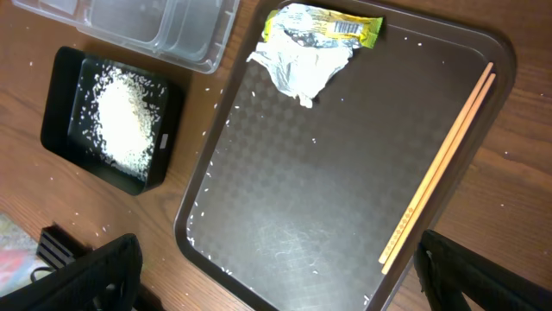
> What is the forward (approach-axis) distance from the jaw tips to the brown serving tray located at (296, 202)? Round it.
23cm
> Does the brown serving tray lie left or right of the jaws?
right
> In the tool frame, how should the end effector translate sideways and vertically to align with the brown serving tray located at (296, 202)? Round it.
3cm right, then 14cm down
